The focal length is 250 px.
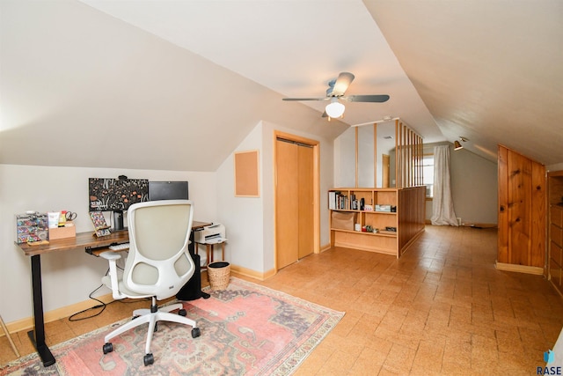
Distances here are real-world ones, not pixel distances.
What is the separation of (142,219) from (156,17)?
1.40 meters

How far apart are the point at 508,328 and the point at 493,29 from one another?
246cm

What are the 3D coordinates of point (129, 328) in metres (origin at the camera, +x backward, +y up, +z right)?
(-1.98, -1.13, -1.22)

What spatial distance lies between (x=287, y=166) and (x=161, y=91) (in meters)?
2.06

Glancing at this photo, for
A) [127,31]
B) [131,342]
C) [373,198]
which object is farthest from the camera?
[373,198]

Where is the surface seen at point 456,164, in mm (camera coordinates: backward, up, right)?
(-7312, 706, 5214)

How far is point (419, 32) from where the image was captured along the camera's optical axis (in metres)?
1.50

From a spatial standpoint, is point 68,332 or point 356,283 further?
point 356,283

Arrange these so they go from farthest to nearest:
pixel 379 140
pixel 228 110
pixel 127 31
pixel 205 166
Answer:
1. pixel 379 140
2. pixel 205 166
3. pixel 228 110
4. pixel 127 31

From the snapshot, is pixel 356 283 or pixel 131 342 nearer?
pixel 131 342

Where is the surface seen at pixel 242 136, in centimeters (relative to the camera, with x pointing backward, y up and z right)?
(-345, 73, -55)

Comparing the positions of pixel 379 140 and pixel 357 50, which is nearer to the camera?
pixel 357 50

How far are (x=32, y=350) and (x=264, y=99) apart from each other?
3175 mm

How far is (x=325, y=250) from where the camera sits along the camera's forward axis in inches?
186

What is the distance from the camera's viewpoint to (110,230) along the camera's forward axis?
2631 mm

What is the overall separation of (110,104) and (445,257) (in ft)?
17.0

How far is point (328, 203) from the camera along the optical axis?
4.88 metres

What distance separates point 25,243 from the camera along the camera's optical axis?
207 centimetres

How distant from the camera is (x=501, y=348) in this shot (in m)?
1.91

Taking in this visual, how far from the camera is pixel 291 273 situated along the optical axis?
356 centimetres

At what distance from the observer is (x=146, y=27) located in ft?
5.69

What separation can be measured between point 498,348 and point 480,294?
1.11m

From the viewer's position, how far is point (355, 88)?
2949mm
